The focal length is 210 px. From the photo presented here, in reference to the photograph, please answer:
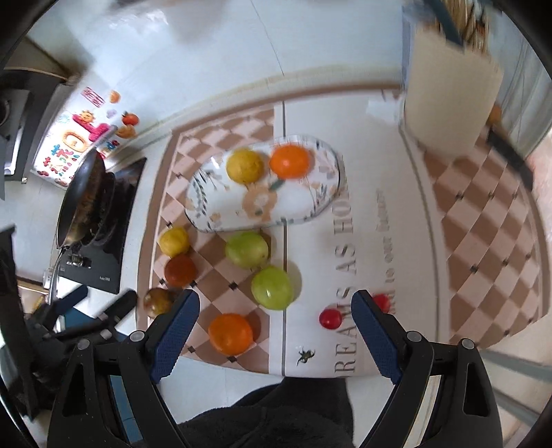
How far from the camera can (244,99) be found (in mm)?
444

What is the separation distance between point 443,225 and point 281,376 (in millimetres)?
336

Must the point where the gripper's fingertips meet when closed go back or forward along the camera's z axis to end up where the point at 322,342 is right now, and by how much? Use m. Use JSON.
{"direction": "forward", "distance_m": 0.136}

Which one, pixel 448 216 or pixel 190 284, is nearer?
pixel 448 216

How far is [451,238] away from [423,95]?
0.22 m

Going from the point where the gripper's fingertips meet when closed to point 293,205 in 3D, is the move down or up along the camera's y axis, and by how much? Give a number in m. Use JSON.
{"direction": "up", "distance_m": 0.081}

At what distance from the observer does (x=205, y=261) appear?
360mm

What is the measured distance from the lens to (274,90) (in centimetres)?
41.8

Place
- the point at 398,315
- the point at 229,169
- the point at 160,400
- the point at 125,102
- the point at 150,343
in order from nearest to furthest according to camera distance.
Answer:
the point at 160,400
the point at 150,343
the point at 398,315
the point at 229,169
the point at 125,102

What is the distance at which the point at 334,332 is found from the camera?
26.4 centimetres

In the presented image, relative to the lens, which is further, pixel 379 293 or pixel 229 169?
pixel 229 169

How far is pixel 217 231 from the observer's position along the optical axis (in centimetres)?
33.5

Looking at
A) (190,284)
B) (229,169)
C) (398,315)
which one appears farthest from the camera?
(190,284)

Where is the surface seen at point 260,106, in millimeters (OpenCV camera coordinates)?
(-32, -299, 436)

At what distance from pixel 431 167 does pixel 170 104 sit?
61.4 centimetres

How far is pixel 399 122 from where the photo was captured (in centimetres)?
30.3

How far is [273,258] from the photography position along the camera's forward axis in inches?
12.73

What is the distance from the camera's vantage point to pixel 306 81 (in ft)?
1.28

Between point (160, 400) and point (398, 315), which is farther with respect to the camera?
point (398, 315)

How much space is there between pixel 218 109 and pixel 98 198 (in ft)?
1.29

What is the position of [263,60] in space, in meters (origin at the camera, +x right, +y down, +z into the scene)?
(-0.023, -0.373, 0.346)

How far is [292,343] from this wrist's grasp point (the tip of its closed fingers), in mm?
192

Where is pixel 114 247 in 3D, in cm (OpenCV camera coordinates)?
(-43.9, 3.6, 46.4)

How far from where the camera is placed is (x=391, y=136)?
318 mm

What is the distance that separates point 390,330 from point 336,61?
0.50 meters

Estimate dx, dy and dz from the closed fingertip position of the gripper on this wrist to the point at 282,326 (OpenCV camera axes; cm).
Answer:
(1.1, 9.8, 16.0)

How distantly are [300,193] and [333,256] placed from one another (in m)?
0.11
